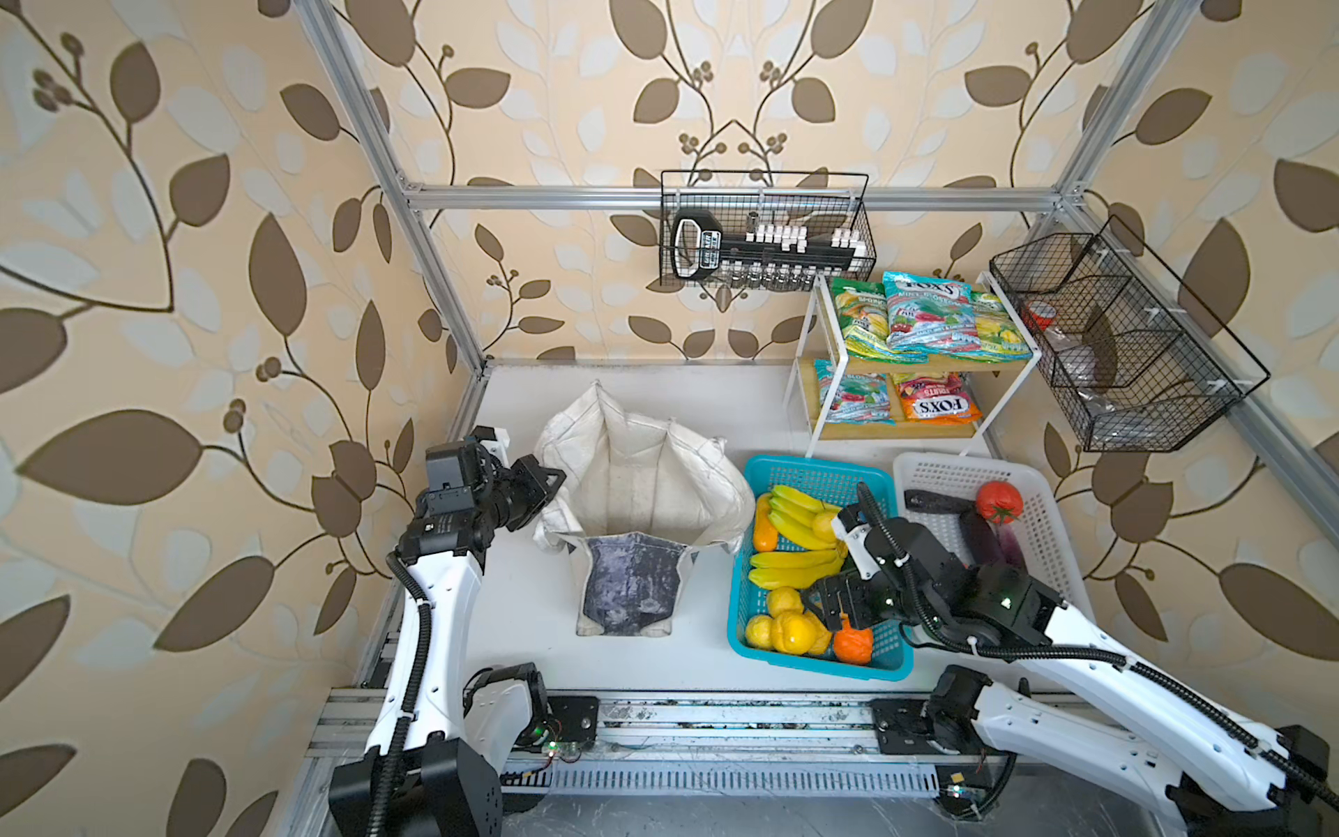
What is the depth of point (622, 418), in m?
0.812
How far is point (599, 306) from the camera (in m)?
1.138
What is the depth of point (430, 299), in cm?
108.0
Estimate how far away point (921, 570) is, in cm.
53.0
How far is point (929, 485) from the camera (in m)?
0.978
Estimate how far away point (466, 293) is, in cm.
112.3
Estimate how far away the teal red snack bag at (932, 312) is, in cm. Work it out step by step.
Edge pixels: (887, 312), (976, 312)
Actual span ~ 13.6 cm
Span in the image = 976 - 887 = 89 px
Focal length ~ 510 px
Distance from the camera = focal length * actual span / span in the image = 510 * 13.6 / 89 = 77.9 cm
